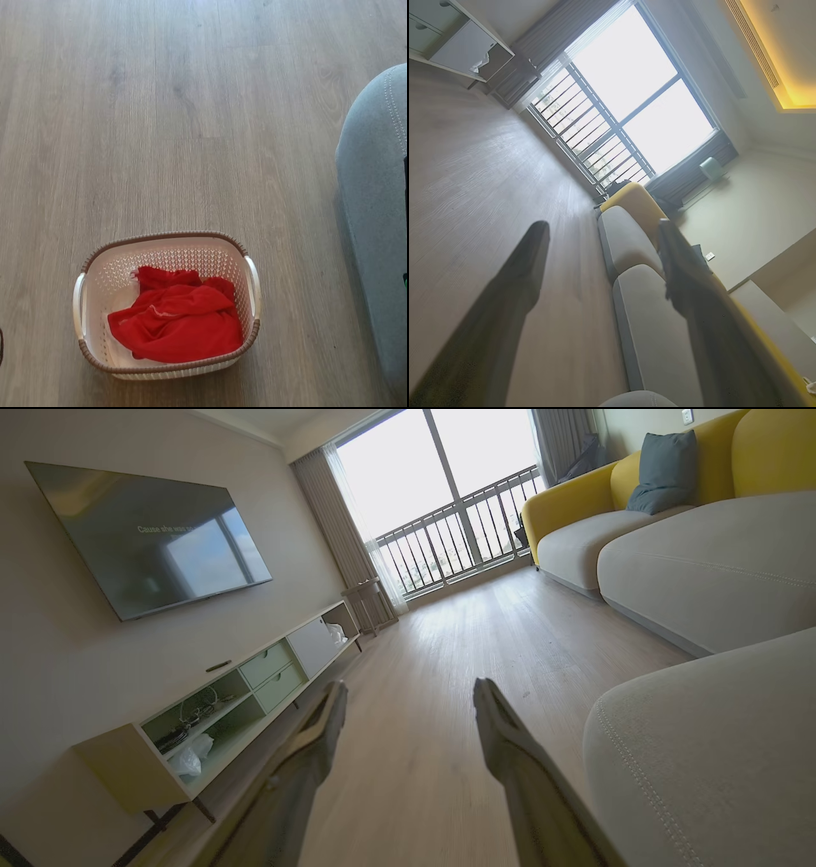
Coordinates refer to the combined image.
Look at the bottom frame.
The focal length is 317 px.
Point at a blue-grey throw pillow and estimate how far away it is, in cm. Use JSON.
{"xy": [660, 472], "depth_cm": 140.6}
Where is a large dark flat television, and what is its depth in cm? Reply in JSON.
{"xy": [153, 536], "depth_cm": 161.7}
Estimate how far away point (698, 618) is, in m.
0.809
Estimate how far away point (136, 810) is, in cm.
118.0
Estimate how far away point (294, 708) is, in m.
2.055
